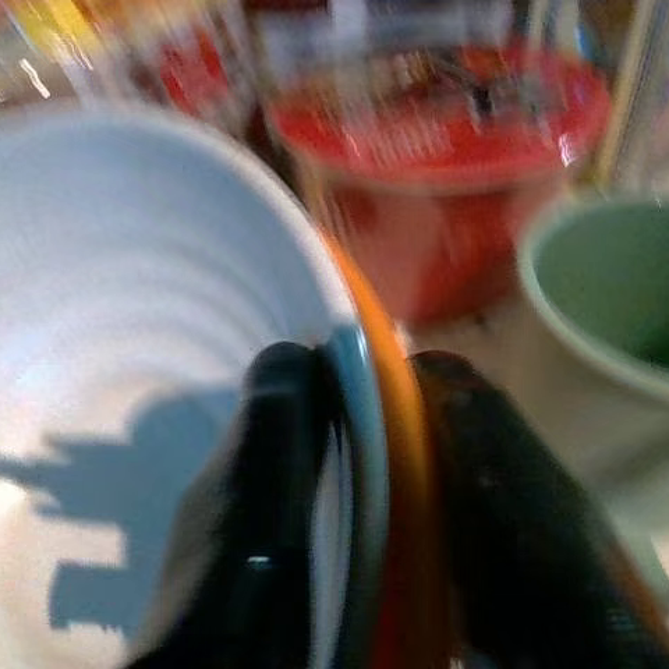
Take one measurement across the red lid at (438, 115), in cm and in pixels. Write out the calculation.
Real span ≈ 13.1 cm
Opposite edges: (271, 115), (608, 115)
Span in the image = 608 - 271 = 337 px
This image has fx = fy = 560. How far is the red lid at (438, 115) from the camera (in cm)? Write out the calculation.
Depth = focal length · real span / span in the image = 560 · 13.1 / 337 = 21.8 cm
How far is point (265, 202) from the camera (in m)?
0.108
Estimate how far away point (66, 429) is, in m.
0.159
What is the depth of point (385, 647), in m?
0.068
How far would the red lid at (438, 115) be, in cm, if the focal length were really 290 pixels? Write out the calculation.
Depth = focal length · real span / span in the image = 290 · 13.1 / 337 = 11.3 cm
